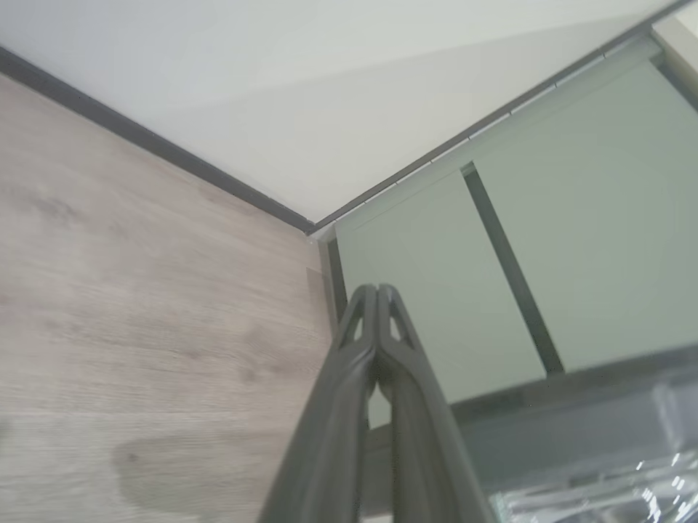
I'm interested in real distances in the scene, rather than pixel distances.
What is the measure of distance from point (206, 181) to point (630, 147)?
87.3cm

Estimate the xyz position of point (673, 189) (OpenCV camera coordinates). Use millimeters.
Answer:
(520, -119, 509)

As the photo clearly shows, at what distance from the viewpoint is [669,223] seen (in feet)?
1.63

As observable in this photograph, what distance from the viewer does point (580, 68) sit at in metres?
0.68

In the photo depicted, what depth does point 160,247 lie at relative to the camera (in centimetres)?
69.2

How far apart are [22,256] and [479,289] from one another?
740mm

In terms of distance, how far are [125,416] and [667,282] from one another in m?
0.81

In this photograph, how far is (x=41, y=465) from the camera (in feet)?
1.36

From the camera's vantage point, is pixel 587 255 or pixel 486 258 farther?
pixel 486 258

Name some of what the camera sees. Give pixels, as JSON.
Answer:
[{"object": "washing machine door", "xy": [650, 406]}]

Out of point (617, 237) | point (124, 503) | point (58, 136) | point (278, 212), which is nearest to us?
point (124, 503)

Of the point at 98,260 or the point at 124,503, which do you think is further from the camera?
the point at 98,260

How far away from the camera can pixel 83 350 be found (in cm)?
51.3

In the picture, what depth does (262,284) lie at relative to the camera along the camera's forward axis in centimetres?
83.1

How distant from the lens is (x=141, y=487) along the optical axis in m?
0.47

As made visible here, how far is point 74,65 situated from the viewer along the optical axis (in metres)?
0.66

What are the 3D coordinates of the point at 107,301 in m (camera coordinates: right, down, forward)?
(-0.368, 0.062, 0.572)

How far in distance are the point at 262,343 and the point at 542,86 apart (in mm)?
802
